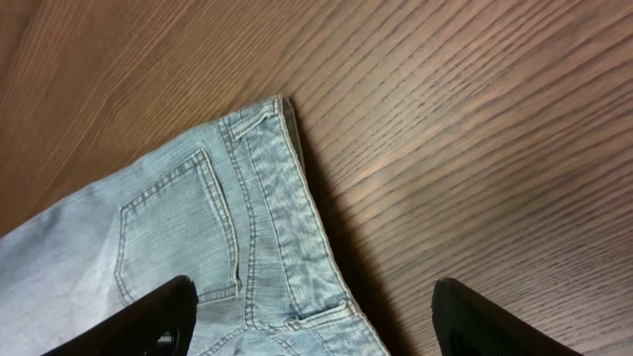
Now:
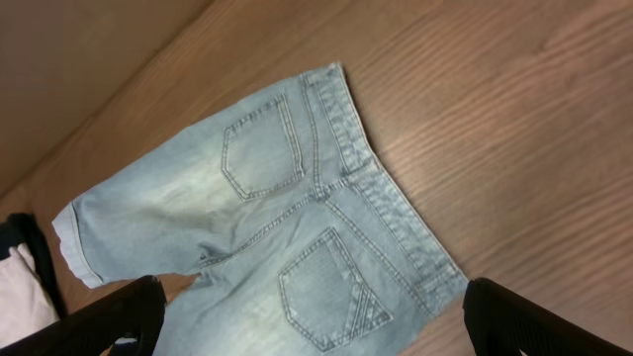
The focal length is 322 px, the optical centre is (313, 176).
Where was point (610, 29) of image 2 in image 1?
out of view
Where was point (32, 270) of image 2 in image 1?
out of view
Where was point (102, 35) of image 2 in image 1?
out of view
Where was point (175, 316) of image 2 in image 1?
out of view
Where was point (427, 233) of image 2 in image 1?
hidden
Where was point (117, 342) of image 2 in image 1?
on the gripper
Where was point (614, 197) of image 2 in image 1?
out of view
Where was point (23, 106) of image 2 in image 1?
out of view
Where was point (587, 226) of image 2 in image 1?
out of view
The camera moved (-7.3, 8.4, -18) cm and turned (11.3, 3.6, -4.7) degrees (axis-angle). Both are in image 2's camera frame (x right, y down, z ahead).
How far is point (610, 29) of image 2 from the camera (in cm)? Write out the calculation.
In image 1: out of view, so can't triangulate
Estimated depth ≈ 34.9 cm
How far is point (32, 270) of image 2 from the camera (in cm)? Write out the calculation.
In image 1: out of view, so can't triangulate
Estimated depth ≈ 57.2 cm
